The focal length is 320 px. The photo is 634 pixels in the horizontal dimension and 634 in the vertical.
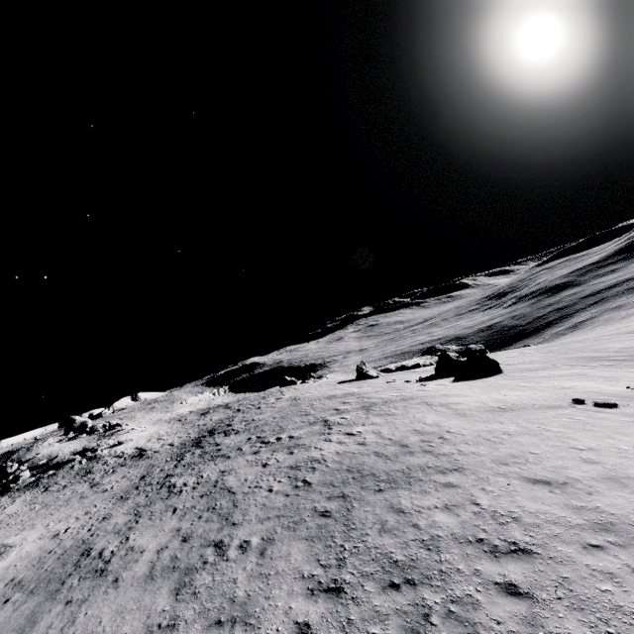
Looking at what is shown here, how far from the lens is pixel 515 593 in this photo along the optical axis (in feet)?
19.2

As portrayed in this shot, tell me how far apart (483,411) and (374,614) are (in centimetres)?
1287

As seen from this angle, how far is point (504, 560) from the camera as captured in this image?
6641 millimetres

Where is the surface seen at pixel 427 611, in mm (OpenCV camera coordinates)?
(2091, 5578, 6000)

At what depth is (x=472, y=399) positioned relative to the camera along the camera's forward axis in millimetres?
19875

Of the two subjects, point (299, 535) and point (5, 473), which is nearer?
point (299, 535)

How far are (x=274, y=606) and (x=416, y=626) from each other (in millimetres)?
3264

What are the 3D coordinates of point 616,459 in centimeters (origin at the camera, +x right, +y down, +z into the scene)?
(886, 420, 938)

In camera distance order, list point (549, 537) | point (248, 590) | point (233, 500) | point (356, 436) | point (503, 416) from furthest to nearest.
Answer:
1. point (356, 436)
2. point (503, 416)
3. point (233, 500)
4. point (248, 590)
5. point (549, 537)

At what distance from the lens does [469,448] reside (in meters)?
12.2

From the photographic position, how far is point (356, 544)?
852 centimetres

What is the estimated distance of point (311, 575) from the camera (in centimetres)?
787

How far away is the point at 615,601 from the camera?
17.1 feet

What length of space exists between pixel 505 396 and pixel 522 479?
39.2 feet

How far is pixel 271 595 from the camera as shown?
298 inches

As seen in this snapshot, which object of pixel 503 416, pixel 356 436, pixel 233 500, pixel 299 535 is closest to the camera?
pixel 299 535

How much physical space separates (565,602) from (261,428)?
23229 mm

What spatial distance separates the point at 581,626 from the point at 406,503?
499 centimetres

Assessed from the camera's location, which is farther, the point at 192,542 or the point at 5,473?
the point at 5,473

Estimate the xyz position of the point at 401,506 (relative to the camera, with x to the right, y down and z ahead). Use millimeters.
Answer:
(2572, 5760, 9625)

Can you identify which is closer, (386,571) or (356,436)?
(386,571)

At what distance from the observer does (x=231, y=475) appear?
17.4 meters

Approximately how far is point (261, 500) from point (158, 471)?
51.9 feet
